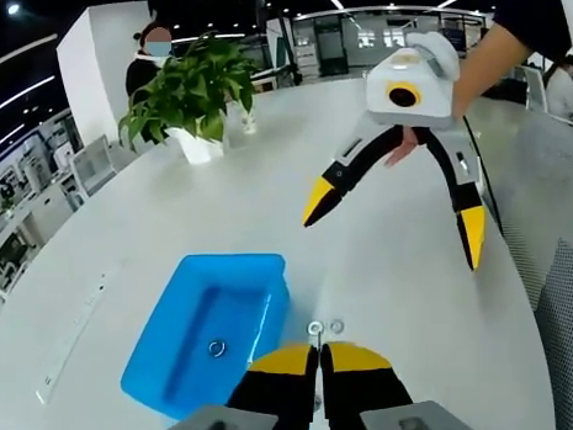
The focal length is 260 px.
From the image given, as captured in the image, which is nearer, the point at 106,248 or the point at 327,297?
the point at 327,297

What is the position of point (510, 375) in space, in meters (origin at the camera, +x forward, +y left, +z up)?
(0.121, -0.180, -0.132)

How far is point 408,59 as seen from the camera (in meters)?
0.165

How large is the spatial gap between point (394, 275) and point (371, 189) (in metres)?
0.177

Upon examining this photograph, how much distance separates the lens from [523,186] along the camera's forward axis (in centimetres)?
23.9

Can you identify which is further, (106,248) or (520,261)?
(106,248)

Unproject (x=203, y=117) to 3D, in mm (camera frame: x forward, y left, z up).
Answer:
(570, 201, 231)

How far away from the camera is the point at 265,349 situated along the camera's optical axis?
7.51 inches

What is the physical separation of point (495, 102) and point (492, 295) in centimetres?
535.4

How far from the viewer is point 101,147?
1951 mm

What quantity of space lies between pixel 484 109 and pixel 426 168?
14.363 feet

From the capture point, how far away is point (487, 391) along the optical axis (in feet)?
0.401

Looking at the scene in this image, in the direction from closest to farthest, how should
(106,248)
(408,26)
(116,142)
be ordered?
(106,248), (116,142), (408,26)

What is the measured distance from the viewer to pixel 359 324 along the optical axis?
0.216 meters

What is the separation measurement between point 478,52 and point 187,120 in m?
0.565

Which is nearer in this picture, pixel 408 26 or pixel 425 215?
pixel 425 215

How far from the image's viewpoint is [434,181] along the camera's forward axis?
37.0cm

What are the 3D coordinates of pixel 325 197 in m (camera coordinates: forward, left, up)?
(0.245, -0.037, 0.017)

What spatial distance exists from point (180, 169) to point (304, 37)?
234.22 inches

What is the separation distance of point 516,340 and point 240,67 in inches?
28.25

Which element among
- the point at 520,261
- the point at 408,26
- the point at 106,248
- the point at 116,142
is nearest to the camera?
the point at 520,261

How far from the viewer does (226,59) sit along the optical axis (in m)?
0.552

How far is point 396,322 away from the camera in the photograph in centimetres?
20.7
